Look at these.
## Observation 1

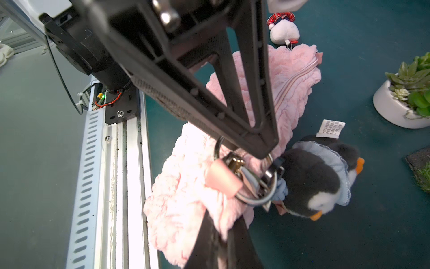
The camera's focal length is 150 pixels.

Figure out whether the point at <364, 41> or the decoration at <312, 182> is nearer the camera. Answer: The decoration at <312, 182>.
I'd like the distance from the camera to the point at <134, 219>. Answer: Around 230mm.
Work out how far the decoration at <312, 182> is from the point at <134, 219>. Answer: Looks like 247mm.
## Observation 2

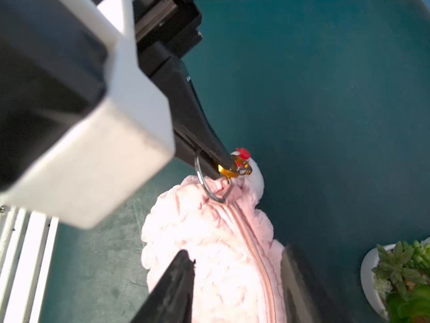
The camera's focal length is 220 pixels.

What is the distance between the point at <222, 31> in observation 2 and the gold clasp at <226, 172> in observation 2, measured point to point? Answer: I get 385mm.
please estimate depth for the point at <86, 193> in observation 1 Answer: Around 260mm.
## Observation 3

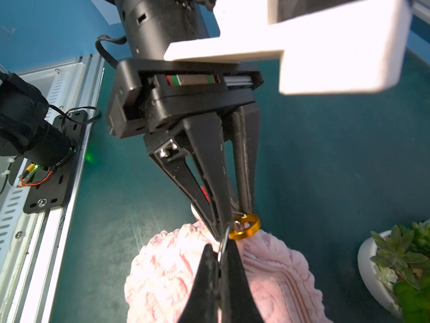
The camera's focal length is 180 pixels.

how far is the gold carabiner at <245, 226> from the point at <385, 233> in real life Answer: About 197mm, straight-line.
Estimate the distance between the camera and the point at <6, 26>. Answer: 432mm or so.
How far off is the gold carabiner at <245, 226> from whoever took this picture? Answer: 132mm from the camera.
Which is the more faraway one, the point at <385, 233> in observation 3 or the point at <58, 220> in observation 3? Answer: The point at <58, 220> in observation 3 is farther.
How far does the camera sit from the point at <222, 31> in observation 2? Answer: 449mm from the camera.
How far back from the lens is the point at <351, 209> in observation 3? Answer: I'd say 266mm.
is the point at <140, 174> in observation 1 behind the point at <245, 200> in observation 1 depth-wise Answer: yes
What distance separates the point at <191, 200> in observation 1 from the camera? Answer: 105mm.
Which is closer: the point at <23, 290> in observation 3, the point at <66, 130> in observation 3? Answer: Pretty sure it's the point at <23, 290> in observation 3.
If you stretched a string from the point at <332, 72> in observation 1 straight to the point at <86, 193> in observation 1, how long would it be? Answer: I get 512mm.
